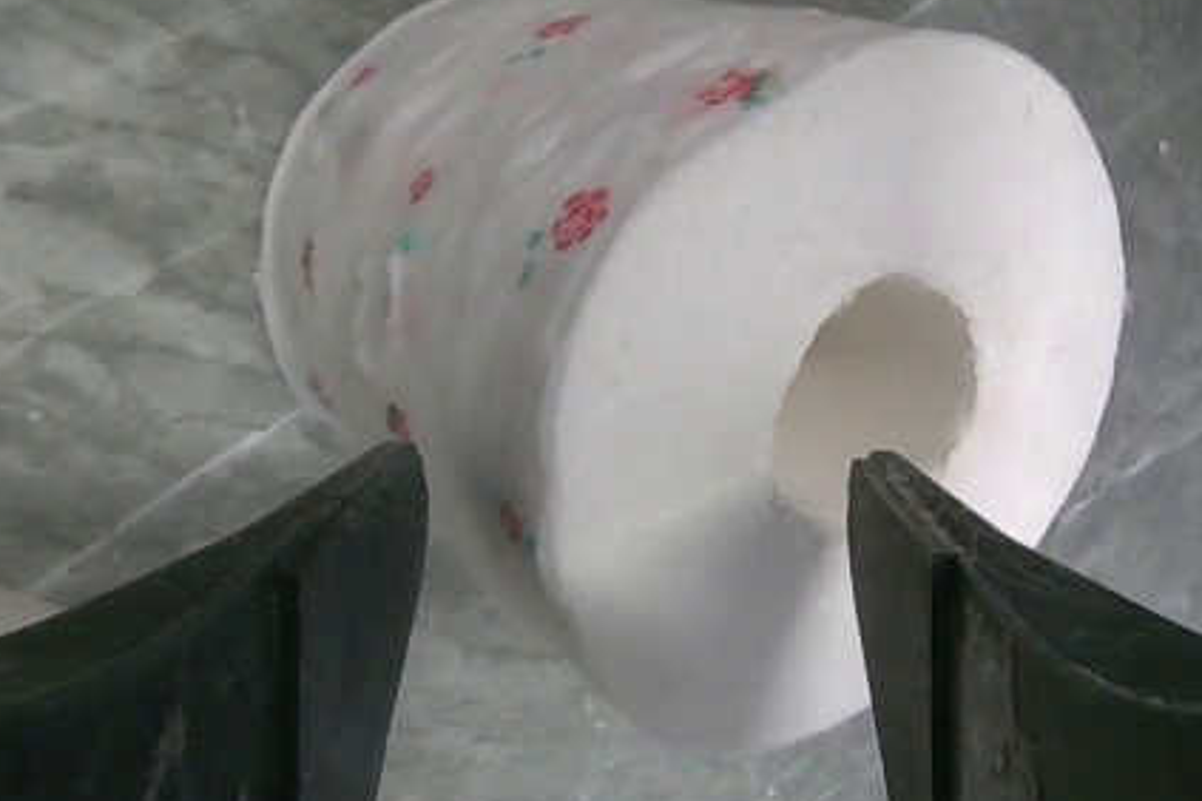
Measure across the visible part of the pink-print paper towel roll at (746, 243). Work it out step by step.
Actual span ≈ 9.6 cm
Edges: (455, 544), (949, 35)
Span in pixels = √((949 - 455)² + (544 - 35)²) = 709 px
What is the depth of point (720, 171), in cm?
12.8
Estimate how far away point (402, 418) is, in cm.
16.6
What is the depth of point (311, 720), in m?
0.11
